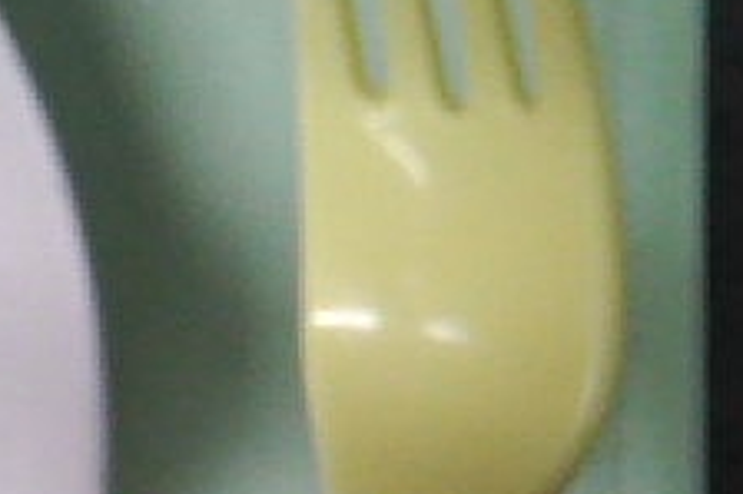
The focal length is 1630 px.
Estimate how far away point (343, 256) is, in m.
0.112
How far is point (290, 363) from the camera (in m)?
0.214
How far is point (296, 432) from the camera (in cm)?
21.4
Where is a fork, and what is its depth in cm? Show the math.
Pixel: (466, 217)
Endpoints: (312, 431), (598, 430)
Apparent size = sqrt((598 - 312)**2 + (431 - 430)**2) = 286 px
Actual size ~ 1.9 cm
Distance from the camera = focal length * actual size / apparent size = 1630 * 1.9 / 286 = 10.8 cm
